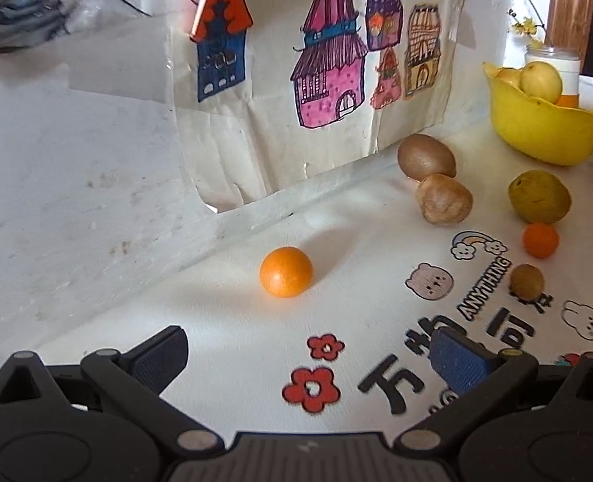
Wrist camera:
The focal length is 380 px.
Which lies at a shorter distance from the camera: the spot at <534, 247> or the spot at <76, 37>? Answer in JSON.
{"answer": "spot at <76, 37>"}

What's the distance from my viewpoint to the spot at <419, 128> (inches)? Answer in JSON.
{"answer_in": 16.6}

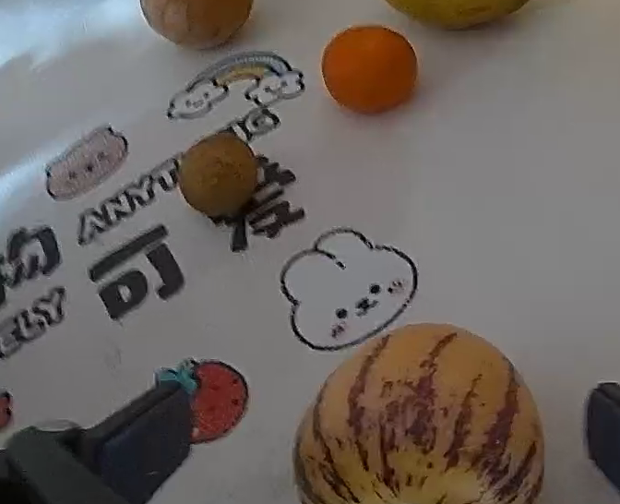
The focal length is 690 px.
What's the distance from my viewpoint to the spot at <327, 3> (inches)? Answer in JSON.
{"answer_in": 11.8}

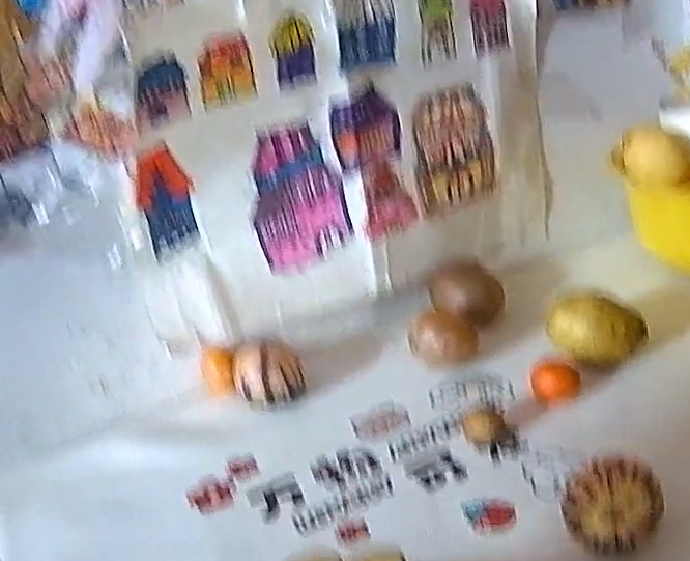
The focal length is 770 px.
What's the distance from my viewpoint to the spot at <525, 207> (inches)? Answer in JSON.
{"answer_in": 27.5}

